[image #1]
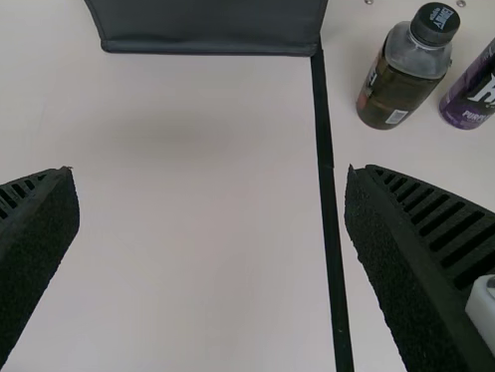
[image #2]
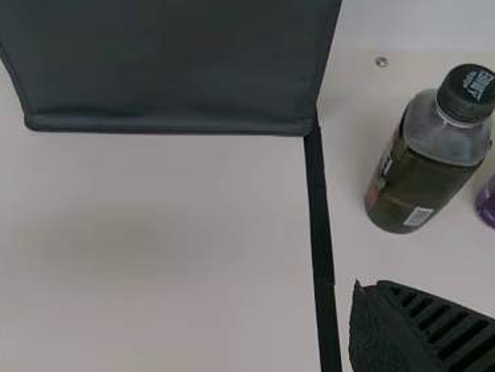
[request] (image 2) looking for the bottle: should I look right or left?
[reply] Right
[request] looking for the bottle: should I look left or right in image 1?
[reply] Right
